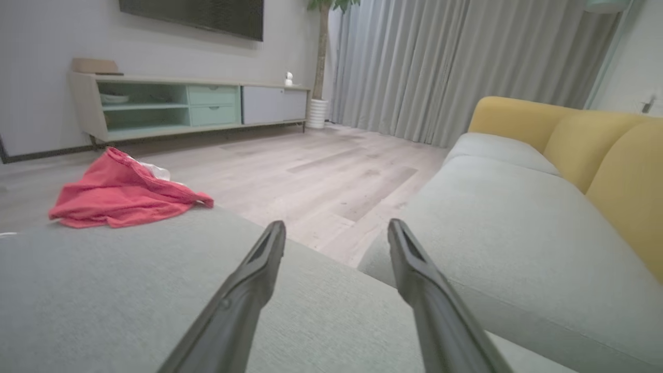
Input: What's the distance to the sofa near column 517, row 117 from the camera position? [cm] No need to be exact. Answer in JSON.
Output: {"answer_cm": 215}
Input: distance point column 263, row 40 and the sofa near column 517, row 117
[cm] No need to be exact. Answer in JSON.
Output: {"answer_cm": 251}
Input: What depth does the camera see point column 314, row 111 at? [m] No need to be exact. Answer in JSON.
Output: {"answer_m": 3.17}
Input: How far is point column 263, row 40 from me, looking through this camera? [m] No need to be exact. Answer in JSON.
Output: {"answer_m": 2.57}
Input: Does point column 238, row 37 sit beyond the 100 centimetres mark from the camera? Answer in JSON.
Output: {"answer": true}
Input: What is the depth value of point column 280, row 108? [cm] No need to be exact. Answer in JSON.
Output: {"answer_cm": 260}
